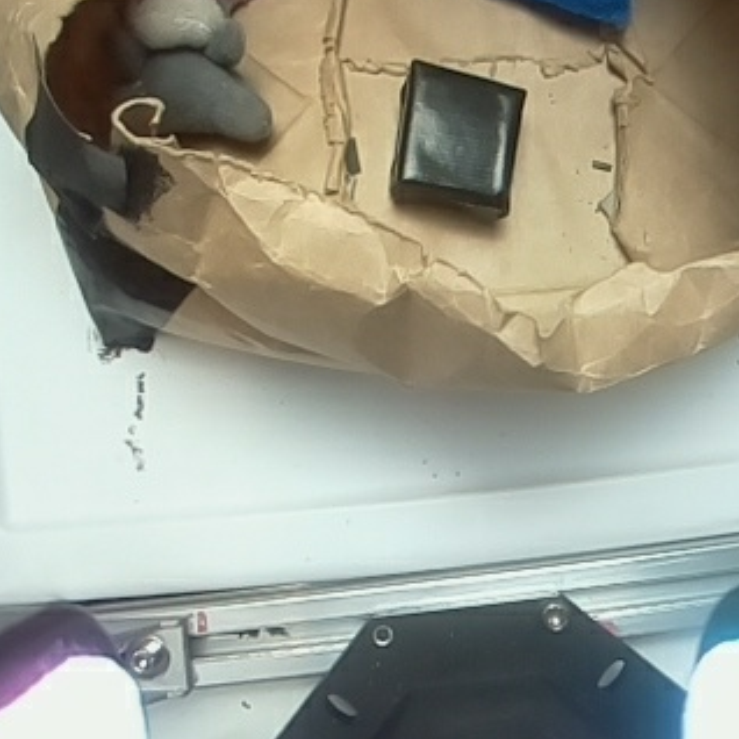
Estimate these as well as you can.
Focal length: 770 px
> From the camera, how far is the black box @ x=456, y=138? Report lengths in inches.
Somewhere near 10.6 inches.
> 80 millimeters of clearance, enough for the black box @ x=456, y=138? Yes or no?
Yes.
